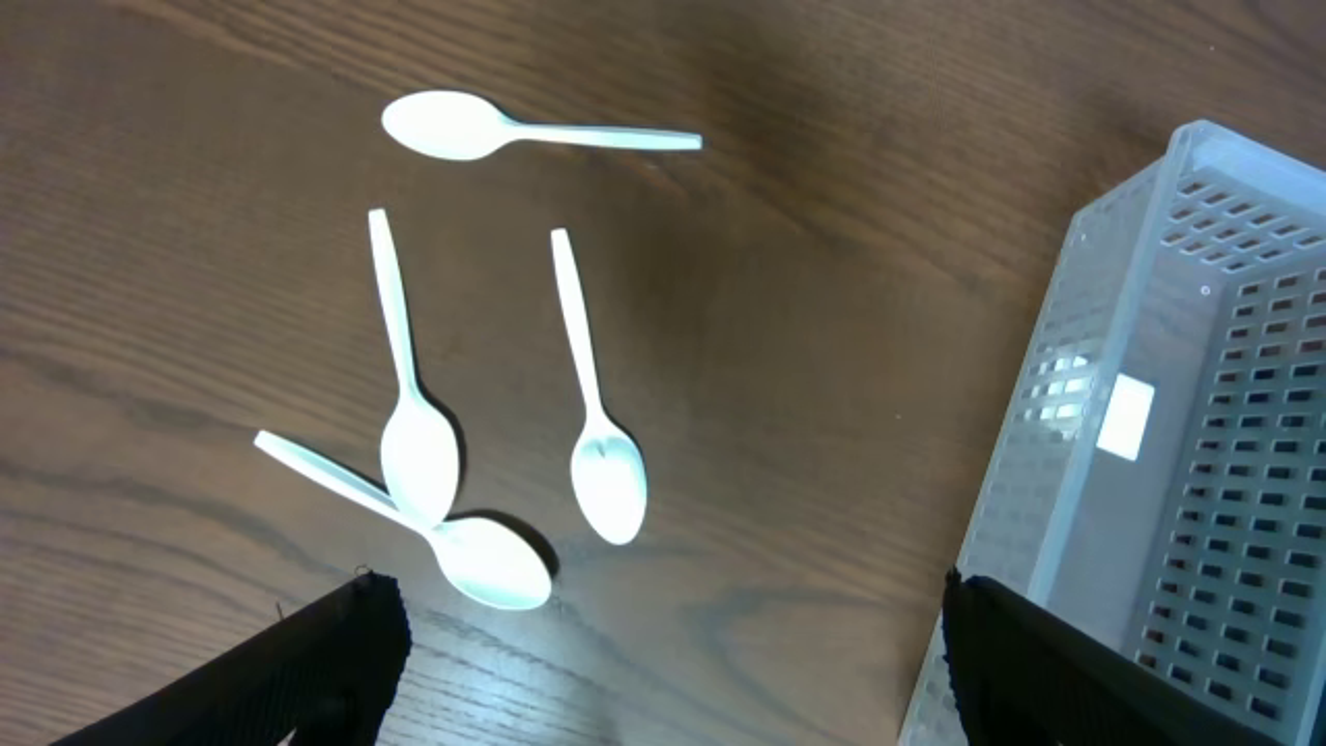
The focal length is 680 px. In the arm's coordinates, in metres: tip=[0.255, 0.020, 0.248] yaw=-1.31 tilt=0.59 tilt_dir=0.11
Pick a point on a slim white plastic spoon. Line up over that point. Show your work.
Slim white plastic spoon: at (610, 483)
Going straight down, the gripper lands at: (617, 501)
Offset right in the image ≈ -0.004 m
Offset up in the image ≈ 0.009 m
Image right, in the arm's axes = (cos(yaw), sin(yaw)) = (cos(-1.31), sin(-1.31)) = (0.258, -0.966)
Image up, in the arm's axes = (-sin(yaw), cos(yaw)) = (0.966, 0.258)
Move = offset right * image right + offset up * image up = -0.004 * (0.258, -0.966) + 0.009 * (0.966, 0.258) = (0.008, 0.006) m
Target = tip + move = (0.255, 0.020) + (0.008, 0.006) = (0.263, 0.026) m
Distance to move = sqrt(0.008^2 + 0.006^2) = 0.010 m
Lined up to begin with (within 0.02 m)? 0.010 < 0.02, so yes
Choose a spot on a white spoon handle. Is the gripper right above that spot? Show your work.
White spoon handle: at (380, 231)
Going straight down, the gripper lands at: (617, 501)
Offset right in the image ≈ -0.129 m
Offset up in the image ≈ 0.140 m
Image right, in the arm's axes = (cos(yaw), sin(yaw)) = (cos(-1.31), sin(-1.31)) = (0.258, -0.966)
Image up, in the arm's axes = (-sin(yaw), cos(yaw)) = (0.966, 0.258)
Move = offset right * image right + offset up * image up = -0.129 * (0.258, -0.966) + 0.140 * (0.966, 0.258) = (0.102, 0.161) m
Target = tip + move = (0.255, 0.020) + (0.102, 0.161) = (0.357, 0.181) m
Distance to move = sqrt(0.102^2 + 0.161^2) = 0.191 m
Lined up (within 0.02 m)? 0.191 >= 0.02, so no
